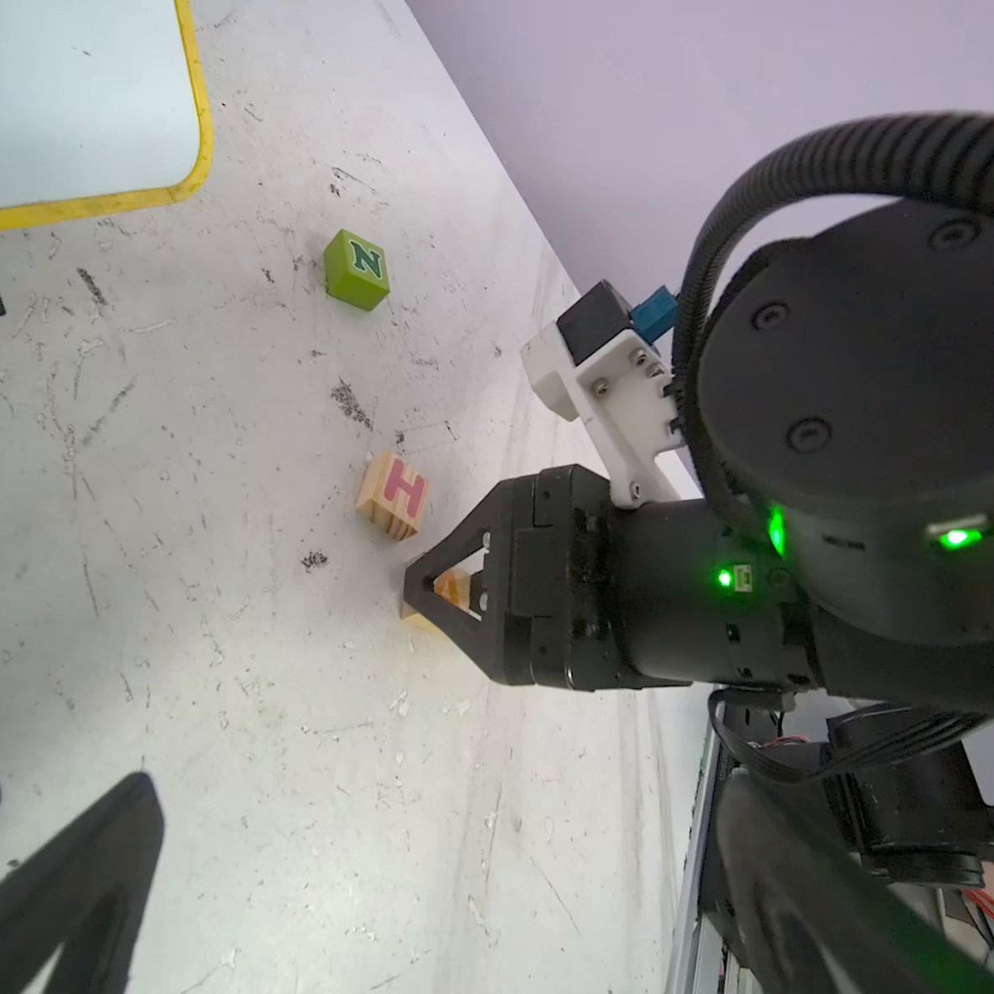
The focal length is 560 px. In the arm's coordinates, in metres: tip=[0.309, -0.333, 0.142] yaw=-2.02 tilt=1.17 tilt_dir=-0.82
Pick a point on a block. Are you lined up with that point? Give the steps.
Block: pixel (455, 590)
Where the gripper would land, going straight down: (190, 837)
Gap right in the image ≈ 0.085 m
Gap up in the image ≈ 0.092 m
Image right, in the arm's axes = (cos(yaw), sin(yaw)) = (cos(-2.02), sin(-2.02)) = (-0.434, -0.901)
Image up, in the arm's axes = (-sin(yaw), cos(yaw)) = (0.901, -0.434)
Move = gap right × image right + gap up × image up = 0.085 × (-0.434, -0.901) + 0.092 × (0.901, -0.434) = (0.046, -0.117) m
New position = tip + move = (0.309, -0.333) + (0.046, -0.117) = (0.355, -0.450) m
Length of the move = √(0.046² + (-0.117)²) = 0.126 m
Lined up (within 0.02 m)? 0.126 ≥ 0.02, so no
